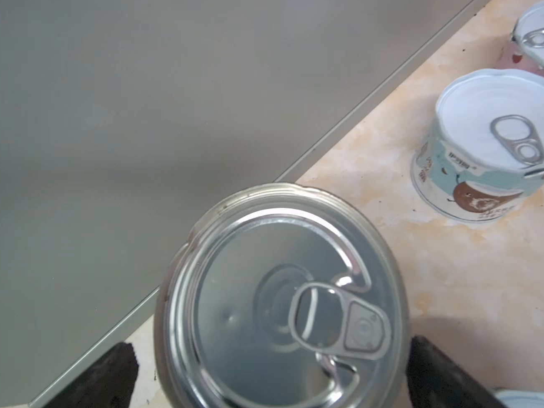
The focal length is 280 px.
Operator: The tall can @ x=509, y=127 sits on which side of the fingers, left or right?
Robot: right
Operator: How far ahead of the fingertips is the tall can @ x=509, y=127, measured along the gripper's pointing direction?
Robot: approx. 3.9 in
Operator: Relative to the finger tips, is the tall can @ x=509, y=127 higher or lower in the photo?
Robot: higher
